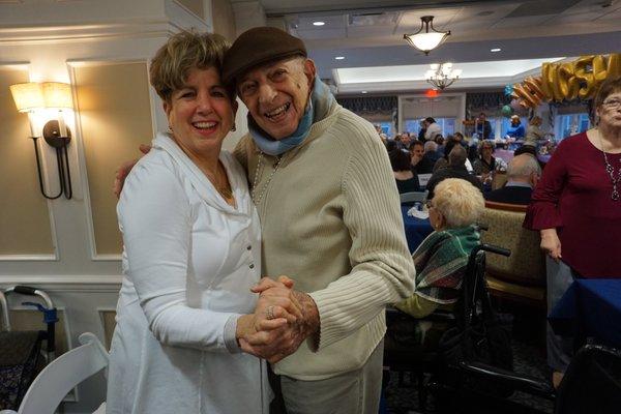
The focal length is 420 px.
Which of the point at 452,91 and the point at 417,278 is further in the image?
the point at 452,91

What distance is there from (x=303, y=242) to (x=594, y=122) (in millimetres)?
2083

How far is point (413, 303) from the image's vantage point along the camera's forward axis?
6.18ft

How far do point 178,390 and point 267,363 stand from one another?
288mm

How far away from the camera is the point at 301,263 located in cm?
103

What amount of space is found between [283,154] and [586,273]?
1771mm

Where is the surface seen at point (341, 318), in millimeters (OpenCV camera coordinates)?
(64, 232, 879)

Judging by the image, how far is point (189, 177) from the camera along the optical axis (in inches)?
36.7

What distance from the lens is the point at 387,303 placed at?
961mm

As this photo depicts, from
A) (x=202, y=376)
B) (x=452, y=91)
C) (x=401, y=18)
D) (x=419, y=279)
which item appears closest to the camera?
(x=202, y=376)

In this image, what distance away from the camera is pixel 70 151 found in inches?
84.4

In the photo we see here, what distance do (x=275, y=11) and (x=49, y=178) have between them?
101 inches

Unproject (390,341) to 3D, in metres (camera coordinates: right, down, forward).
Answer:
(0.36, 0.60, 1.90)

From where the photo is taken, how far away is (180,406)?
0.98 meters

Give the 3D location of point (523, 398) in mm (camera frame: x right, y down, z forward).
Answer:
(1191, 1075, 2359)

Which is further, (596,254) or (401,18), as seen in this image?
(401,18)

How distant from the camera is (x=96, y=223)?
7.29ft

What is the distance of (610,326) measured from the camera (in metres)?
1.59

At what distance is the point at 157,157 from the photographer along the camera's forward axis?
940mm

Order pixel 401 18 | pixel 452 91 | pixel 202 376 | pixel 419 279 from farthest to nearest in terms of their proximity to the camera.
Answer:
pixel 452 91
pixel 401 18
pixel 419 279
pixel 202 376

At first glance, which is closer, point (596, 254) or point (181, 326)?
point (181, 326)

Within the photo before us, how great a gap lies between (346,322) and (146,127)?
64.7 inches

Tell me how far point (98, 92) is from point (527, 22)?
5.57m
